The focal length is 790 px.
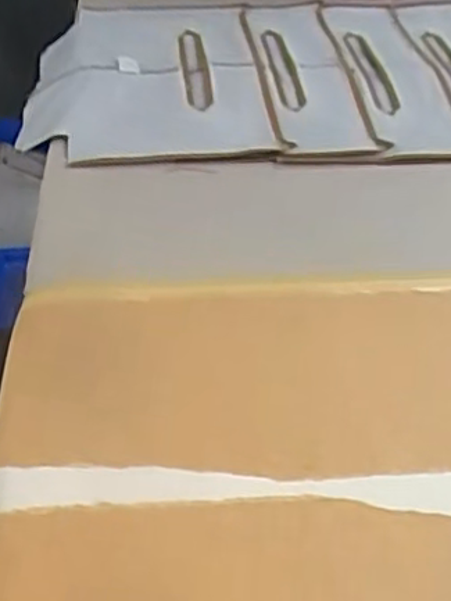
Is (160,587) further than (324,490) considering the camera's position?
No

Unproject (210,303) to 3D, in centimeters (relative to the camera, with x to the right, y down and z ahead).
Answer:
(-1.0, 0.2, 53.0)

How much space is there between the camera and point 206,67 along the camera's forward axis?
0.77 m

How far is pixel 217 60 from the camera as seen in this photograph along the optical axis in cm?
78.5

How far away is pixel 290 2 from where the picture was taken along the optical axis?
36.87 inches

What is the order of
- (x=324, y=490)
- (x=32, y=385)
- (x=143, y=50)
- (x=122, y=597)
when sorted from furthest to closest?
(x=143, y=50) → (x=32, y=385) → (x=324, y=490) → (x=122, y=597)

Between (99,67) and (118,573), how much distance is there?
1.755 ft

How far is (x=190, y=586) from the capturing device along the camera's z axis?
368 mm

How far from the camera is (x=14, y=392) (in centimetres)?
55.3

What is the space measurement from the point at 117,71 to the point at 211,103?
113 millimetres

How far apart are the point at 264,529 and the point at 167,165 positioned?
1.158 feet

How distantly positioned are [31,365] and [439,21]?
2.090ft

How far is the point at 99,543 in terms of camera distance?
38.4cm

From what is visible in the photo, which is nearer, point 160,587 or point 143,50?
point 160,587

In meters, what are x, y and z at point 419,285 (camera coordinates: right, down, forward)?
(0.133, -0.010, 0.535)

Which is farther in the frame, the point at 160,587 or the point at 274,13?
the point at 274,13

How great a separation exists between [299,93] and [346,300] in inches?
11.20

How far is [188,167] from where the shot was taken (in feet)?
2.15

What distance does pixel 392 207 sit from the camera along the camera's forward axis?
669 mm

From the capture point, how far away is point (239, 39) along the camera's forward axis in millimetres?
828

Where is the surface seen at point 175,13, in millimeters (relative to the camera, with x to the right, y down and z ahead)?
(-55, -319, 889)

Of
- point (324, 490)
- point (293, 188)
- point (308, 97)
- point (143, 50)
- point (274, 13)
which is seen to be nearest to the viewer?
point (324, 490)

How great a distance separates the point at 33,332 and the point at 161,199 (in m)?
0.19
